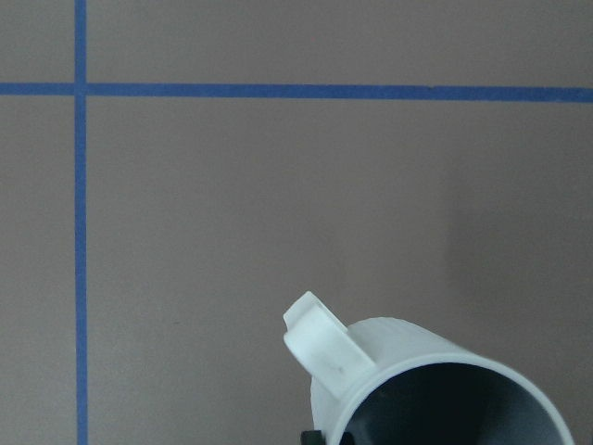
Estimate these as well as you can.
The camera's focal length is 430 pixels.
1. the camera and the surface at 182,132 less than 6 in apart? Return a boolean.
false
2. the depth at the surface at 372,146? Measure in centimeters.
approximately 31 cm
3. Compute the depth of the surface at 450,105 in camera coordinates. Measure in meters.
approximately 0.30 m
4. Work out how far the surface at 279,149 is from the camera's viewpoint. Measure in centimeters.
approximately 32 cm
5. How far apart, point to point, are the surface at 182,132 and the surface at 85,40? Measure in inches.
approximately 4 in
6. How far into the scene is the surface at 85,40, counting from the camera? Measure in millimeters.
approximately 335 mm
